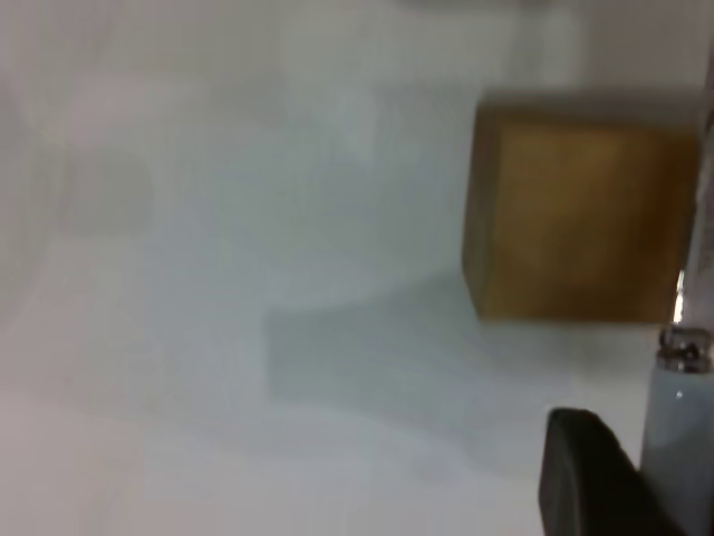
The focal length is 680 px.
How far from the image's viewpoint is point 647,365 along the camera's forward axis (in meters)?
0.151

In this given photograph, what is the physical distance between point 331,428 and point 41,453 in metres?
0.070

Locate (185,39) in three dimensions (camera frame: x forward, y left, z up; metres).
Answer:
(0.128, 0.031, 0.044)

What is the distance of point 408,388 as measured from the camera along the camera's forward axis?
0.155 m

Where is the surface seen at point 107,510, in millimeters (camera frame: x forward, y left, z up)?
(171, 61, -59)

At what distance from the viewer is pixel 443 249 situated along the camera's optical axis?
0.465ft

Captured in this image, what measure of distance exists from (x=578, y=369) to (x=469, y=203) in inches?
1.86

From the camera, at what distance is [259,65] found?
0.423ft

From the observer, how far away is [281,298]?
147mm

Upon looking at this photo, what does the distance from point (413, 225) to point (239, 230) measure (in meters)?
0.036

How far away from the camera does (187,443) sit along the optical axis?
6.39 inches

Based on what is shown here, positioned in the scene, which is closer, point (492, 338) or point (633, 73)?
point (633, 73)

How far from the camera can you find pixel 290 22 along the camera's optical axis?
0.126 m

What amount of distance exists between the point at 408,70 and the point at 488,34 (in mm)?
16

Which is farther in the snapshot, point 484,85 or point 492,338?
point 492,338

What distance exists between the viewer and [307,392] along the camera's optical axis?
156 mm

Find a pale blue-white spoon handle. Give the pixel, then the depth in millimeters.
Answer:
[682,414], 106 millimeters
